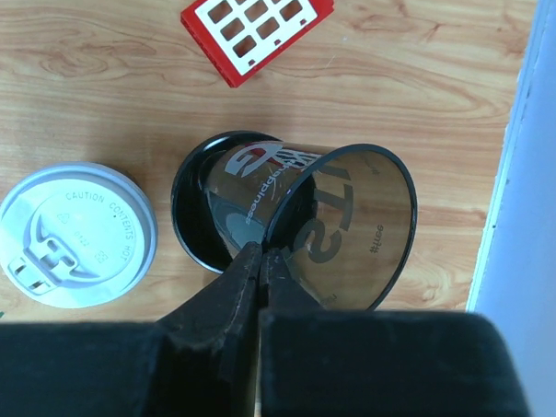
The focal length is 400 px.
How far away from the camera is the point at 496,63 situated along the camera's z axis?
37.5cm

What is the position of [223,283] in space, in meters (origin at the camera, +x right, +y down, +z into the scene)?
(-0.014, 0.019, 0.102)

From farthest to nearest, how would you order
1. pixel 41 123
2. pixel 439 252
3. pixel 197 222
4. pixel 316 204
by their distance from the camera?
pixel 439 252 > pixel 41 123 > pixel 197 222 > pixel 316 204

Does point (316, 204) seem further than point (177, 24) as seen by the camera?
No

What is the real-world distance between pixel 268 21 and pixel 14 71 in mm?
189

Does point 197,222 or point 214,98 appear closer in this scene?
point 197,222

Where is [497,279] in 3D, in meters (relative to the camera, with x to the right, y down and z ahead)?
(0.259, 0.084, 0.464)

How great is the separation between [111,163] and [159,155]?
0.038 meters

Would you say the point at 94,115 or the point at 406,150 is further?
the point at 406,150

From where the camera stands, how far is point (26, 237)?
0.220 m

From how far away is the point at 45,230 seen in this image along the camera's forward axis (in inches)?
8.83

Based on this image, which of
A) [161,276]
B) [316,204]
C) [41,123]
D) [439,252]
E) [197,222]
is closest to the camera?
[316,204]

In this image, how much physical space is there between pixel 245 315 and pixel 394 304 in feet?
1.229

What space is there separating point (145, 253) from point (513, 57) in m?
0.380

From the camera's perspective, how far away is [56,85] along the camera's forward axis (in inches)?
11.52

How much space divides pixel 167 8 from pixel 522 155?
0.388m

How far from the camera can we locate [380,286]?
18.3 cm

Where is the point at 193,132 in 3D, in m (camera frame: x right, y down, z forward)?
(-0.070, -0.063, 0.326)

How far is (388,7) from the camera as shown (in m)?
0.336

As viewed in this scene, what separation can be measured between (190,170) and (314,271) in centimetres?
10.4

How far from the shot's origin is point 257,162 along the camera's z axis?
183 millimetres

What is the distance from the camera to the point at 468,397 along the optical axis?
3.1 centimetres

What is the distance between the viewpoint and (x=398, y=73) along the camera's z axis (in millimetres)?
355
